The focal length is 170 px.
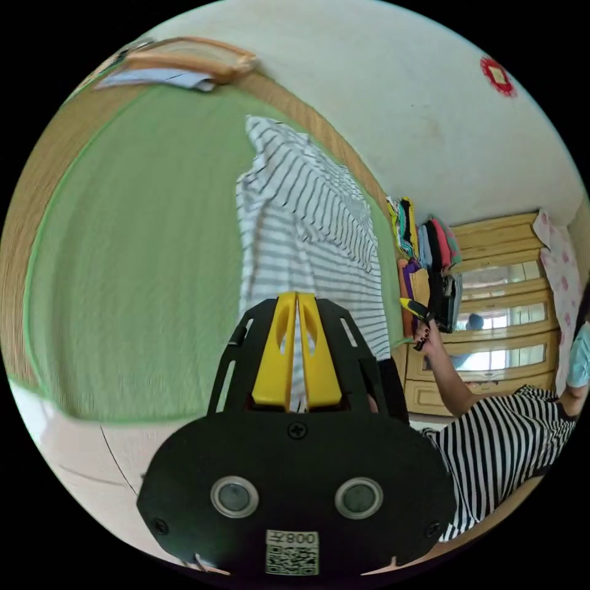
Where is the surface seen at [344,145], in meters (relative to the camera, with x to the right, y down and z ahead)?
(0.252, -0.831, 0.700)

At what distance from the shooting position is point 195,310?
0.678 feet

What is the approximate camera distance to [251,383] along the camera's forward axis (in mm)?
66

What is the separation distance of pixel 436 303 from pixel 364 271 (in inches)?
39.92

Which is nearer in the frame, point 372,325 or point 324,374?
point 324,374

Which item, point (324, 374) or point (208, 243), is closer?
point (324, 374)

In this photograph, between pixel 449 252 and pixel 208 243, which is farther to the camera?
pixel 449 252

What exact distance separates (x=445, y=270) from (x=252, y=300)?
5.584ft

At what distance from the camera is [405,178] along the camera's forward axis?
37.77 inches

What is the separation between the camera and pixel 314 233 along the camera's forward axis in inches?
15.61

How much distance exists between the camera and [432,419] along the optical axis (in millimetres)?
1271

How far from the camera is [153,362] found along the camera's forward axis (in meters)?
0.159

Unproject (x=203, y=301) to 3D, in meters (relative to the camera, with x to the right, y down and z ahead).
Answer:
(-0.129, 0.002, 0.216)

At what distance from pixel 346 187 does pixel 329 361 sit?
713 millimetres

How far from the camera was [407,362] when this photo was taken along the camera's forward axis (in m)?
1.536

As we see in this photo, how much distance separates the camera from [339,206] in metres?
0.502

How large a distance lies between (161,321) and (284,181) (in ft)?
1.204

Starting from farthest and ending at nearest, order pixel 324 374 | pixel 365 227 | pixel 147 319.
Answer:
pixel 365 227 > pixel 147 319 > pixel 324 374

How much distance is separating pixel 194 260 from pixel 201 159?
0.664 feet

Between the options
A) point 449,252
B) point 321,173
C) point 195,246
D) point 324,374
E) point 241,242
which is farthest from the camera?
point 449,252

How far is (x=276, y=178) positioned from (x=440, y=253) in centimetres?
152.4

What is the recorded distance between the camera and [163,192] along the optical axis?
0.182 m

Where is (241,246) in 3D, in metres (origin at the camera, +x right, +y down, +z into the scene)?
(-0.092, -0.087, 0.268)
